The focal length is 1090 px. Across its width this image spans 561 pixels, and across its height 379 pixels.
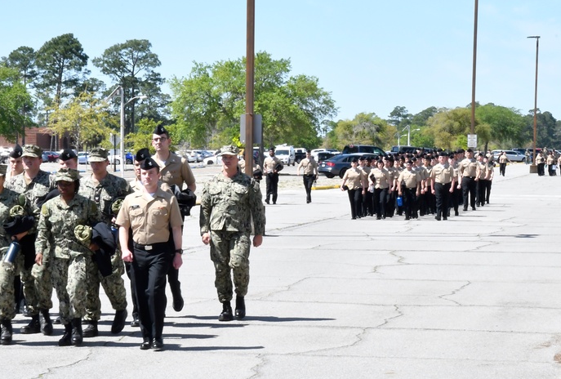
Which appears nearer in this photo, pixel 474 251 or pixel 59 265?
pixel 59 265

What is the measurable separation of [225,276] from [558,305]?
13.3 ft

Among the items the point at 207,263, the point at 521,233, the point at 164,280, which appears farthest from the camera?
the point at 521,233

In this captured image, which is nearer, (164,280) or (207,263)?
(164,280)

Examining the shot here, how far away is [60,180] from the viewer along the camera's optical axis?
9.67m

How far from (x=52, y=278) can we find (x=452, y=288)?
6.18 m

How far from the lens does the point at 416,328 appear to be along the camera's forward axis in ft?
36.0

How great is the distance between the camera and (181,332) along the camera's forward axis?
1064 centimetres

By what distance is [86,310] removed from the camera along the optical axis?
10160 millimetres

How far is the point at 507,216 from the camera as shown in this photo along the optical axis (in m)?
29.9

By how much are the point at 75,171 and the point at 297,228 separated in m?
15.3

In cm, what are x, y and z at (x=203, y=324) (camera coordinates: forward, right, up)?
(1108, -78, -137)

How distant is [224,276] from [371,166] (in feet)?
64.7

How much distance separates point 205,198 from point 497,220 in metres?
18.4

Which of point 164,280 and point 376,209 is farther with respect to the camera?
point 376,209

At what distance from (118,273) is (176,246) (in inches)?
33.3

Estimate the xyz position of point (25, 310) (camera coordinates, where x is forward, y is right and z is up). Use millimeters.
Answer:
(10933, -2563, -1220)

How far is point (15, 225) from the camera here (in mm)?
9669

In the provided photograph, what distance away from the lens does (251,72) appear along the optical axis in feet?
80.5

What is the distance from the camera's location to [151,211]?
9524mm

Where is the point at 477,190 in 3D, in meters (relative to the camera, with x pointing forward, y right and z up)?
(35.27, 6.32, -0.04)

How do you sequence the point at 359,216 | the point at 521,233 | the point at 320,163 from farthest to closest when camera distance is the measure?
the point at 320,163 > the point at 359,216 > the point at 521,233

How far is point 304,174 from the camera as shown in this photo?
122 feet
